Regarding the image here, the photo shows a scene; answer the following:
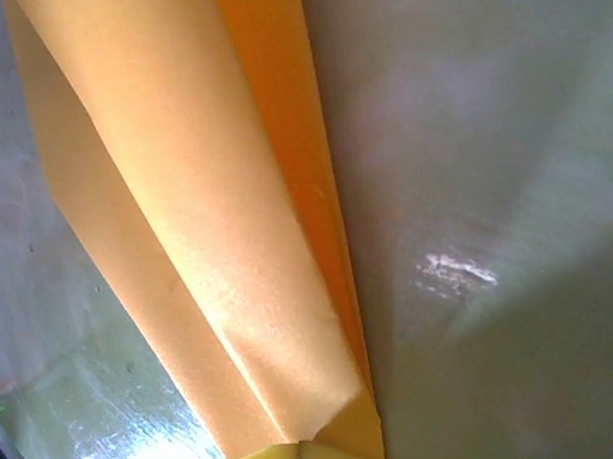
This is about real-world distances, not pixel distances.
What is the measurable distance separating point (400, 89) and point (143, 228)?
0.216 ft

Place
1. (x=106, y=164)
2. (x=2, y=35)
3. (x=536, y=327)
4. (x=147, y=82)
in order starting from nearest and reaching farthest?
(x=536, y=327)
(x=147, y=82)
(x=106, y=164)
(x=2, y=35)

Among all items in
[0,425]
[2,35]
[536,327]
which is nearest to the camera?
[536,327]

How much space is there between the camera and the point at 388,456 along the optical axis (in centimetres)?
7.9

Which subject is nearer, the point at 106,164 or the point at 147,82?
the point at 147,82

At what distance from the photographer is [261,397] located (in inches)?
3.73

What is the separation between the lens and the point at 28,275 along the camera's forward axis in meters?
0.176

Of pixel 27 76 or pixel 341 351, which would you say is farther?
pixel 27 76

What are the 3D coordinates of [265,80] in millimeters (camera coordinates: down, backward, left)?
(-19, -71, 5)

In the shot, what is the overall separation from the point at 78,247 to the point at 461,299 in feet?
0.356

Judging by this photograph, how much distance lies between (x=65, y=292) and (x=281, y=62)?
0.117 m

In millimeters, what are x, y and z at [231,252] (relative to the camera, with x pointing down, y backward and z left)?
(4, -86, 12)

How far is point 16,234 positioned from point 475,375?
15.8cm

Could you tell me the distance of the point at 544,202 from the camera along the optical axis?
0.054 m

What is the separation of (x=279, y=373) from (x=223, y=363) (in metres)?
0.018

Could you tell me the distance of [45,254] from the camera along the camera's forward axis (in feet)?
0.522

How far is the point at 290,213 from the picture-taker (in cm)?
7.4

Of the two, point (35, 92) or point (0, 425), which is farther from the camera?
point (0, 425)

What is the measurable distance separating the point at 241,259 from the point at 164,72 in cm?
3.0

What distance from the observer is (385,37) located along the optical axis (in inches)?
2.43

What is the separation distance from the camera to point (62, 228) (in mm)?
144

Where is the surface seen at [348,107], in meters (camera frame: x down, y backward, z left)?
(-0.015, -0.068, -0.005)

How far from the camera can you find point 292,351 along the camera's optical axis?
0.276ft
